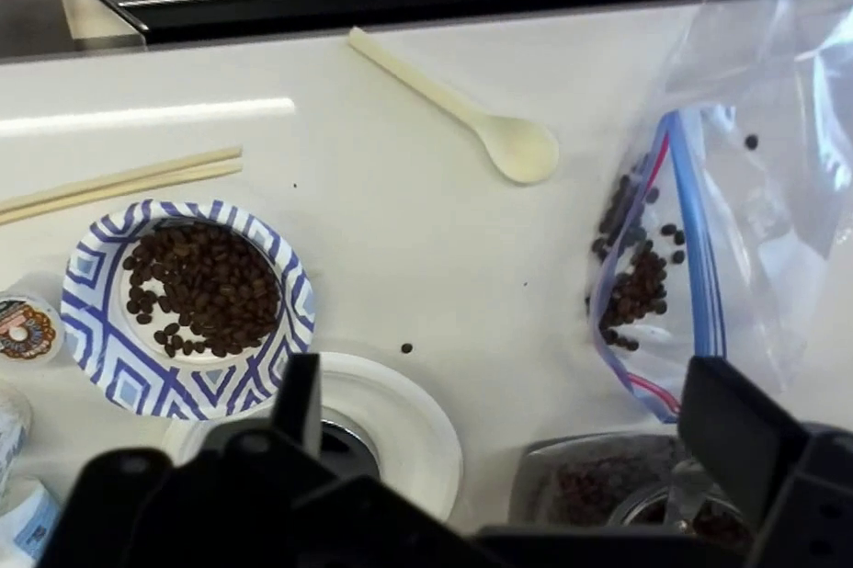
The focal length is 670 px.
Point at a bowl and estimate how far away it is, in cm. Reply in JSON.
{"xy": [202, 387], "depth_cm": 45.4}
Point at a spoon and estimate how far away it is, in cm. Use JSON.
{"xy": [520, 143], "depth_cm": 41.3}
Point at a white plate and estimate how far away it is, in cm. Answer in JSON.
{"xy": [398, 414], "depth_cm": 48.7}
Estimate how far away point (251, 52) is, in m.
0.387
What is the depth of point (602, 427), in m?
0.523
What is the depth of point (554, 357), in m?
0.490
